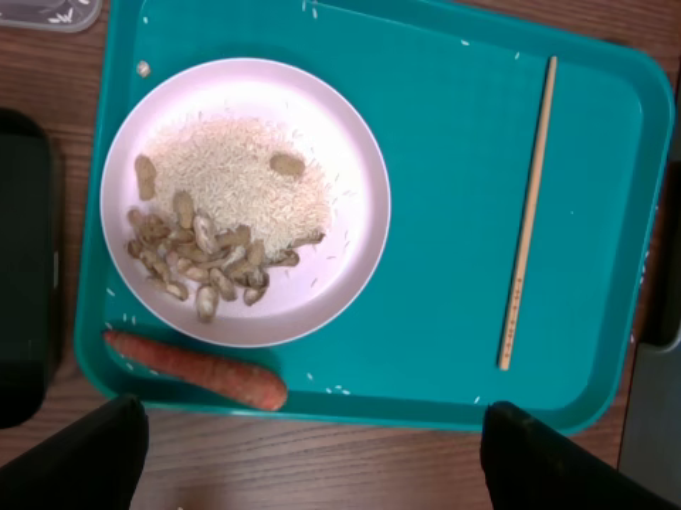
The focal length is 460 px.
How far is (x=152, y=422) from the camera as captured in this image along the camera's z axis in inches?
12.55

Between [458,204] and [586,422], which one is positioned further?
[586,422]

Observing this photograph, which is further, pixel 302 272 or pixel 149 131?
pixel 302 272

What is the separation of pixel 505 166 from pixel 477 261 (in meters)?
0.075

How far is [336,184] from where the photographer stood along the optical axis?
0.321 meters

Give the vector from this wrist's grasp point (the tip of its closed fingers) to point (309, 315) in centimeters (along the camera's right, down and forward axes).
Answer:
(-1.6, 0.8, 22.7)

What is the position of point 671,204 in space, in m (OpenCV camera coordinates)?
(0.273, -0.042, 0.393)

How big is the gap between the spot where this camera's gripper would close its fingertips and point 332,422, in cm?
27.1

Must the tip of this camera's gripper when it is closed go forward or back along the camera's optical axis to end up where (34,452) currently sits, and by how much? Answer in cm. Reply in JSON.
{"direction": "back", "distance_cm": 3.0}

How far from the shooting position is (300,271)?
323 mm

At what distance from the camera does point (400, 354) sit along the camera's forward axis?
1.153 feet

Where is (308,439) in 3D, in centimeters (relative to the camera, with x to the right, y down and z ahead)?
(-2.5, 14.0, 34.7)

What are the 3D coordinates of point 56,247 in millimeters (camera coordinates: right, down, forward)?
(-179, -5, 280)

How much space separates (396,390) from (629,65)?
30.5 centimetres

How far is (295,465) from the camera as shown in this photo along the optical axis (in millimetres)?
347

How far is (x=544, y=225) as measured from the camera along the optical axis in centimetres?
36.8

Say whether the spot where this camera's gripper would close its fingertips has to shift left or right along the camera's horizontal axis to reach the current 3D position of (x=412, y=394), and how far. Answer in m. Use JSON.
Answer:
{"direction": "right", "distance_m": 0.061}

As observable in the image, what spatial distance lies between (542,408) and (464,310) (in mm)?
112

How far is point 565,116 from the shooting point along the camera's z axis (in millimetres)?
362

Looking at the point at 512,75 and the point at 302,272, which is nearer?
the point at 302,272

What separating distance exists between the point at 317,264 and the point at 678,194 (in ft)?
1.006

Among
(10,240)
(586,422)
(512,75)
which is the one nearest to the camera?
(10,240)

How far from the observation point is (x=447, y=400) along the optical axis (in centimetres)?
36.4

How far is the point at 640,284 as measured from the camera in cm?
37.6

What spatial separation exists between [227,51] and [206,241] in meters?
0.127

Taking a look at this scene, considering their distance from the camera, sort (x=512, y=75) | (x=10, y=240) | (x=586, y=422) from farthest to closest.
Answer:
(x=586, y=422) → (x=512, y=75) → (x=10, y=240)

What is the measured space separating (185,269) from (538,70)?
11.68 inches
